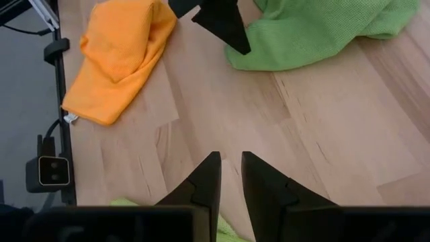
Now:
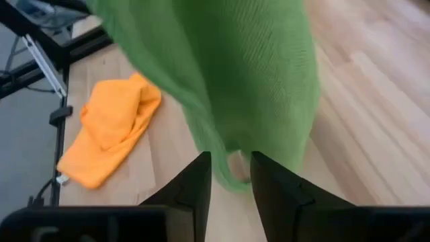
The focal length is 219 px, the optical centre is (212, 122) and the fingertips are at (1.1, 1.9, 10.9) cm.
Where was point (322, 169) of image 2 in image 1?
[374, 80]
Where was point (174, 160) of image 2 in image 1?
[198, 87]
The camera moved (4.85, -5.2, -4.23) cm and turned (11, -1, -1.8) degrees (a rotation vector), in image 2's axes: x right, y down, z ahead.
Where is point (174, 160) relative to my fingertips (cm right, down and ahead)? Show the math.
Same point in image 1: (198, 87)
Lens distortion: small
With the camera's turn undone = (198, 87) rotated by (-11, 1, 1.8) degrees = (202, 129)
Parallax in y = 129 − 160 = -31 px
Pixels from centre = 129 − 122 = 7 px
Depth = (focal length × move down − pixels from centre × move ahead) / parallax = (219 × (-5.2) − 7 × (-4.23)) / (-31) = (-1138.8 − (-29.61)) / (-31) = -1109.19 / (-31) = 35.8 cm
Right of the camera = (x − centre x) × depth / focal length = (174 − 212) × 35.8 / 219 = -6.2 cm
Down from the camera = (y − centre y) × depth / focal length = (160 − 122) × 35.8 / 219 = 6.2 cm
Offset = (right, down, depth) − fingertips = (-6.2, 6.2, 35.8) − (1.1, 1.9, 10.9) = (-7.3, 4.3, 24.9) cm
Would the fingertips close on that exact spot? no
